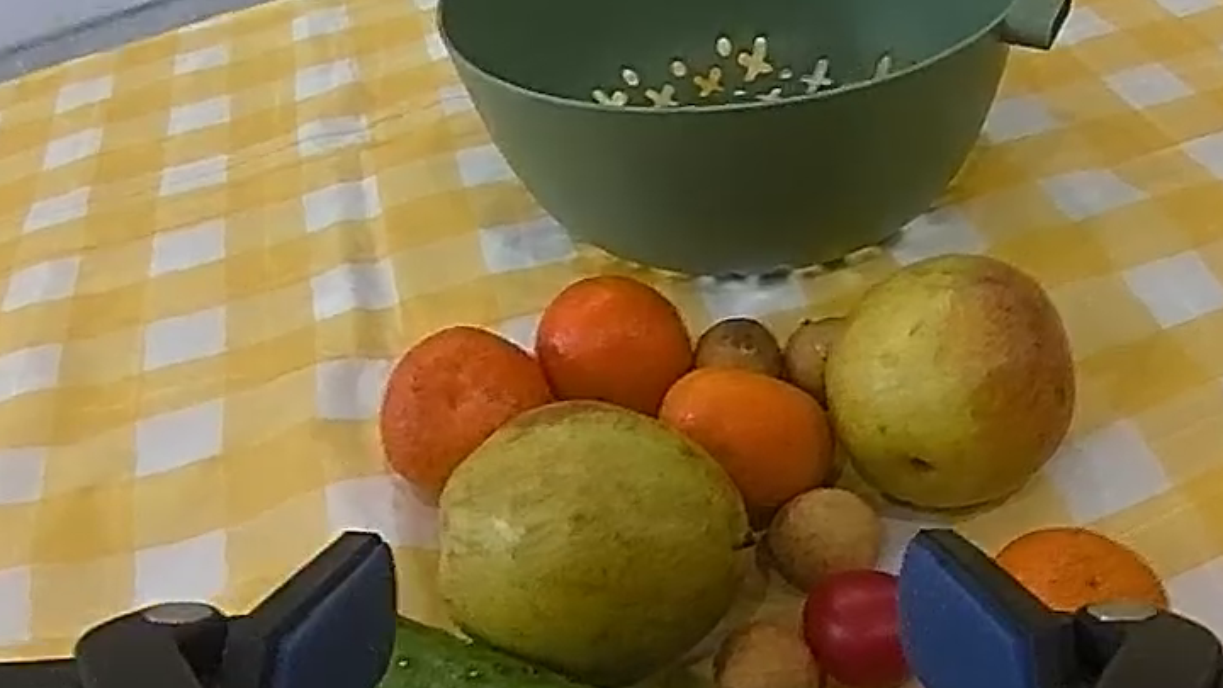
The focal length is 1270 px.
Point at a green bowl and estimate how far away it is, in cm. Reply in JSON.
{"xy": [729, 67], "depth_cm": 46.3}
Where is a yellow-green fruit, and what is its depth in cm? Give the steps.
Position in the image: (588, 527)
Opposite edges: (447, 485), (733, 593)
Span in the image = sqrt((733 - 447)^2 + (593 - 485)^2) = 306 px
True span: about 6.6 cm
Depth = focal length * true span / span in the image = 1270 * 6.6 / 306 = 27.4 cm
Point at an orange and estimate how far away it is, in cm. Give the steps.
Position in the image: (456, 381)
Opposite edges: (384, 454), (515, 346)
Span in the image = sqrt((515 - 384)^2 + (454 - 346)^2) = 170 px
True span: about 4.5 cm
Depth = focal length * true span / span in the image = 1270 * 4.5 / 170 = 33.6 cm
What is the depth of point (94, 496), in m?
0.356
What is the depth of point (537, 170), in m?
0.380
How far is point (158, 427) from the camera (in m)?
0.379
